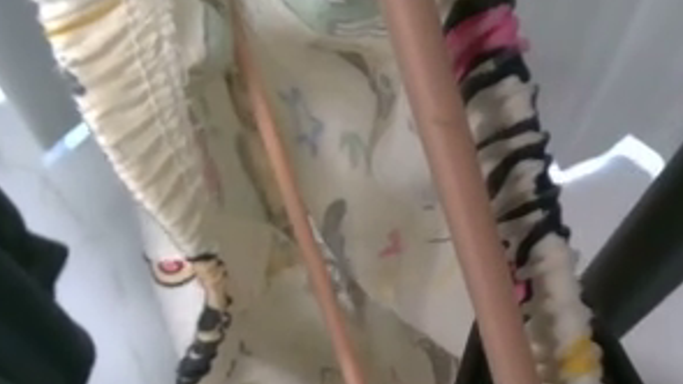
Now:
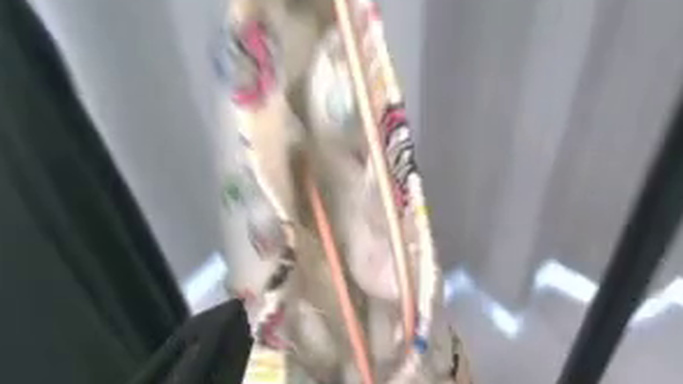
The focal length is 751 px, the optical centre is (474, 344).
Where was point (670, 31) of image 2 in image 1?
out of view
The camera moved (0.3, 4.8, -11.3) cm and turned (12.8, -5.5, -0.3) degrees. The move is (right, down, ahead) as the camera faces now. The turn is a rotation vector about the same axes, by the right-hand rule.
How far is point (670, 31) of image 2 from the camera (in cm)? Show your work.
Match in image 1: out of view, so can't triangulate
Depth by eye ≈ 90.5 cm
